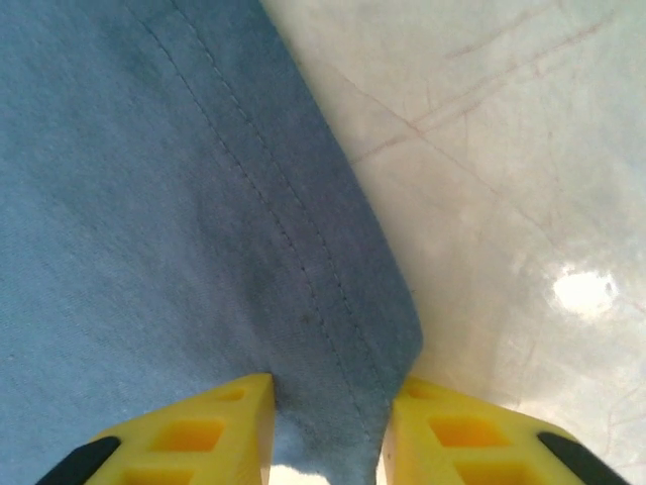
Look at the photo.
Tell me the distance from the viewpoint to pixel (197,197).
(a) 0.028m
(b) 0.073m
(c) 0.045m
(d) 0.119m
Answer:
(b) 0.073m
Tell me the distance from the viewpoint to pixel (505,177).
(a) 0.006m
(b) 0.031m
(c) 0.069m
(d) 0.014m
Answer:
(c) 0.069m
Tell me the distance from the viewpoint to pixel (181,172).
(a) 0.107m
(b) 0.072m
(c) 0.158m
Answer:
(b) 0.072m
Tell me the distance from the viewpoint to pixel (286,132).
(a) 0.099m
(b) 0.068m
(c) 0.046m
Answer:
(b) 0.068m
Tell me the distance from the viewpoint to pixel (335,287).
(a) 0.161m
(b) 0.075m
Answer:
(b) 0.075m
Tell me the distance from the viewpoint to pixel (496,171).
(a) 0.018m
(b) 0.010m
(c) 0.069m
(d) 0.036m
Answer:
(c) 0.069m
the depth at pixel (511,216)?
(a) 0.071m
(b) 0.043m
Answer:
(a) 0.071m
